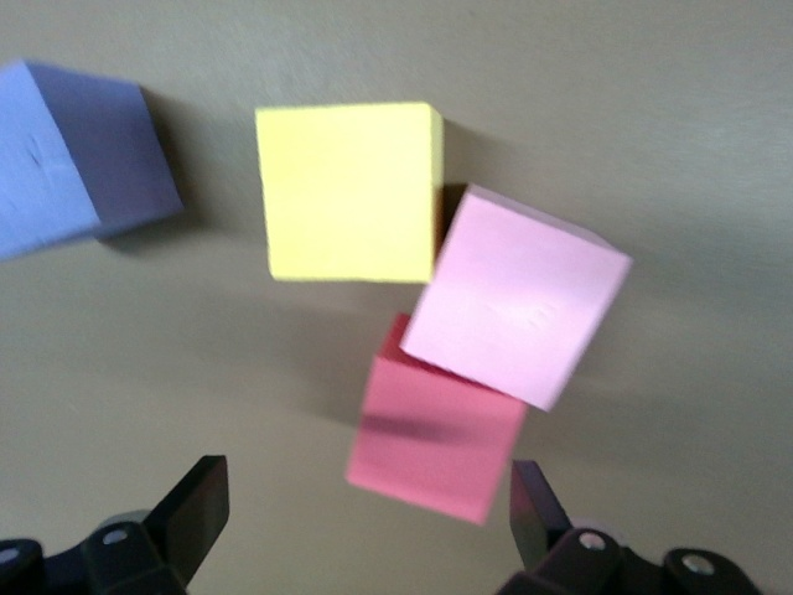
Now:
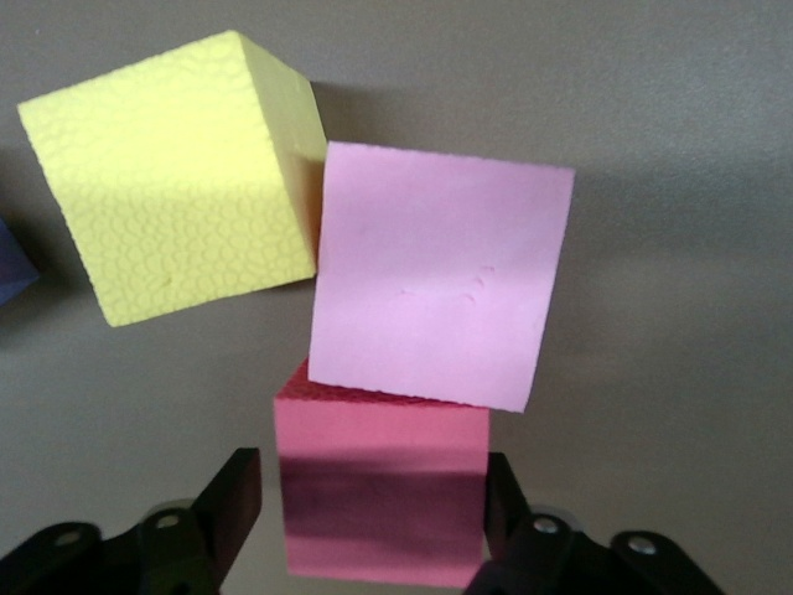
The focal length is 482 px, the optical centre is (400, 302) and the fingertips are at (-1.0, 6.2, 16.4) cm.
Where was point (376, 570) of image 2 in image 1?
[410, 492]
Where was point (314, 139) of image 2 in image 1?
[440, 169]
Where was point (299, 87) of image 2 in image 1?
[441, 130]
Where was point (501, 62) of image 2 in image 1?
[595, 137]
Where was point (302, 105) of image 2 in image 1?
[441, 144]
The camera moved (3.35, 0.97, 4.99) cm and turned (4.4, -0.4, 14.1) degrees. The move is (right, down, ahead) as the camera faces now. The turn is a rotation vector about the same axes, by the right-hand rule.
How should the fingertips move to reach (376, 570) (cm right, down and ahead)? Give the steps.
Match in image 1: (410, 492)
Lens distortion: small
Without the rotation = (410, 492) rotated by (-4.4, 0.4, -14.1) degrees = (466, 527)
Shift in x = 466 - 376 = 90 px
Pixels from centre = 466 - 400 = 66 px
Depth = (focal length · move right - pixels from centre · move ahead) / shift = (482 · 3.35 - 66 · 4.99) / 90 = (1614.7 - 329.34) / 90 = 1285.36 / 90 = 14.3 cm
Right of the camera = (x - centre x) · depth / focal length = (376 - 400) · 14.3 / 482 = -0.7 cm
Down from the camera = (y - centre y) · depth / focal length = (570 - 302) · 14.3 / 482 = 8.0 cm
Offset = (right, down, depth) - fingertips = (-0.7, 8.0, 14.3) - (-1.0, 6.2, 16.4) = (0.3, 1.8, -2.1) cm
If I closed now, would that point be between the fingertips? maybe
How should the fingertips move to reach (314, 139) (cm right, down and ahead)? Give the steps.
Match in image 1: (440, 169)
Lens distortion: small
Without the rotation = (440, 169) rotated by (-4.4, 0.4, -14.1) degrees = (414, 202)
Shift in x = 414 - 314 = 100 px
Pixels from centre = 414 - 400 = 14 px
Depth = (focal length · move right - pixels from centre · move ahead) / shift = (482 · 3.35 - 14 · 4.99) / 100 = (1614.7 - 69.86) / 100 = 1544.84 / 100 = 15.4 cm
Right of the camera = (x - centre x) · depth / focal length = (314 - 400) · 15.4 / 482 = -2.7 cm
Down from the camera = (y - centre y) · depth / focal length = (139 - 302) · 15.4 / 482 = -5.2 cm
Offset = (right, down, depth) - fingertips = (-2.7, -5.2, 15.4) - (-1.0, 6.2, 16.4) = (-1.7, -11.4, -1.0) cm
If I closed now, would that point be between the fingertips? no
